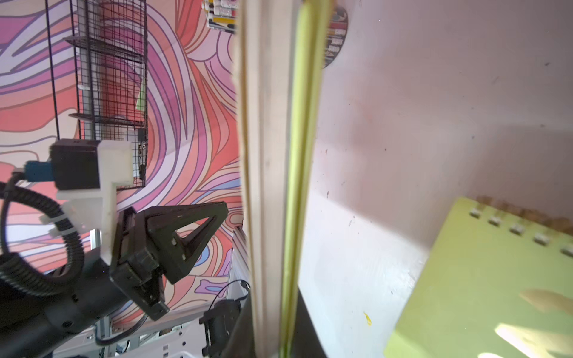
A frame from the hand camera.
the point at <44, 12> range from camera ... 38.8 cm
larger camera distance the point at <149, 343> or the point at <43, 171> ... the point at <149, 343>
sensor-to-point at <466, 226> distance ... 12.3 cm
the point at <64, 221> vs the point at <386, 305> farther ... the point at <386, 305>
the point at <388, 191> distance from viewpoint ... 23.7 cm
